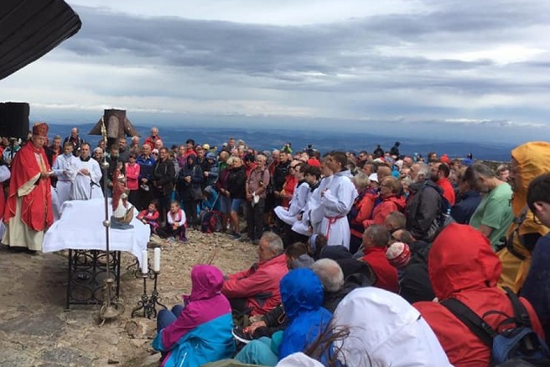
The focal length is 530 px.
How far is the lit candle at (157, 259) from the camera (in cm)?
625.4
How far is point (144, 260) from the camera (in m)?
6.33
